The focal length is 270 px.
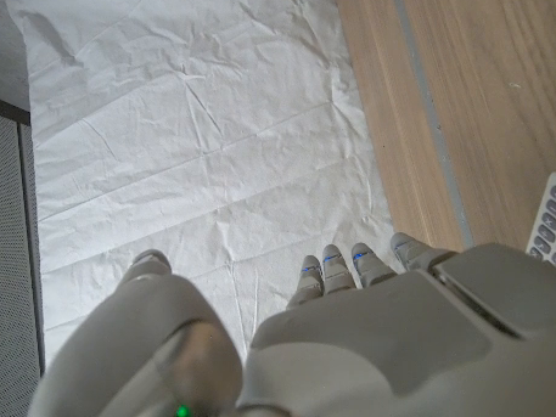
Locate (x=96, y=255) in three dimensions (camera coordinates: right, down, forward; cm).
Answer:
(-43.7, 10.6, 63.4)

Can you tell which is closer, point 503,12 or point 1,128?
point 503,12

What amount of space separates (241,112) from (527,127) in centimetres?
51.9

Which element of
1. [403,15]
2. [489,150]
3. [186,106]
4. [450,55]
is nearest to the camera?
[489,150]

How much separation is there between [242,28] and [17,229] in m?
1.424

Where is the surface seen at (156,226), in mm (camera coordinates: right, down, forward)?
(-280, 40, 611)

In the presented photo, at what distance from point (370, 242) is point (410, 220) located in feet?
0.409

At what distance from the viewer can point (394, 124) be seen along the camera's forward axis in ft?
1.245

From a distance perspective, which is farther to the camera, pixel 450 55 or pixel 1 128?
pixel 1 128

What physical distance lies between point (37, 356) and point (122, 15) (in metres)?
1.367

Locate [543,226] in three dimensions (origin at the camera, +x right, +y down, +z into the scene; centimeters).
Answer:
(14.3, 0.9, 14.8)

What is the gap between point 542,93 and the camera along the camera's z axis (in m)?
0.142

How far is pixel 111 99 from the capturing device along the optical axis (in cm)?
68.2

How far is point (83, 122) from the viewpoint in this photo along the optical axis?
69.3 cm

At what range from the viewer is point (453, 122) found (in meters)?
0.232

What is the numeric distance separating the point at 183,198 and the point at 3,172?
131.6 centimetres

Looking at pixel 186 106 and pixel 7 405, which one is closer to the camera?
pixel 186 106

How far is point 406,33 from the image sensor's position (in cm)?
28.3

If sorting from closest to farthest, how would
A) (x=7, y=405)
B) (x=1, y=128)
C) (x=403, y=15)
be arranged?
1. (x=403, y=15)
2. (x=7, y=405)
3. (x=1, y=128)

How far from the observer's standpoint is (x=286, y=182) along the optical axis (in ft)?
1.846

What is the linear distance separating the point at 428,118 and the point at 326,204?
0.281 metres

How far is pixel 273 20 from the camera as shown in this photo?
0.597 m

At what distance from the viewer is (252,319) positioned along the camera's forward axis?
20.90 inches
